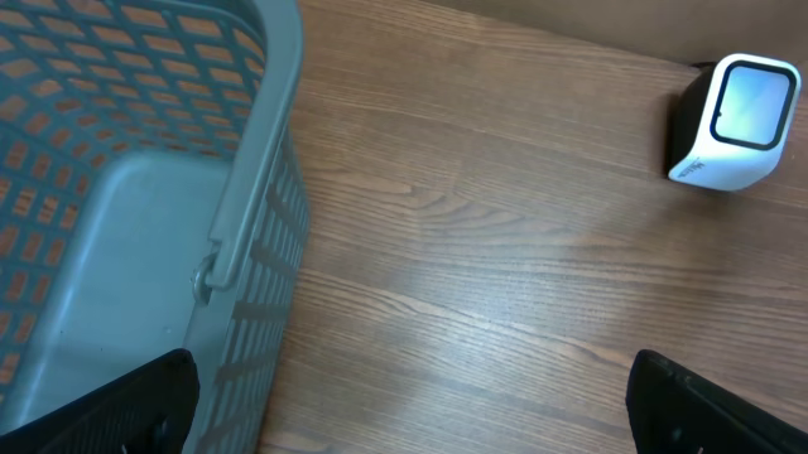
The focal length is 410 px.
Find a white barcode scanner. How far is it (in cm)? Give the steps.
Pixel: (734, 115)
Endpoints: (715, 188), (748, 54)
Size in the image = sqrt((748 - 715)^2 + (188 - 54)^2) = 138 px
Real size ≈ 14.1 cm
Distance from the camera = focal length * real size / size in the image = 410 * 14.1 / 138 = 41.9 cm
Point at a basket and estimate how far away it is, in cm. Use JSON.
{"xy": [155, 206], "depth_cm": 45.5}
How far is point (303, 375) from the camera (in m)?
0.424
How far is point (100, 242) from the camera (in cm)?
44.4
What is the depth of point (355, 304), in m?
0.442
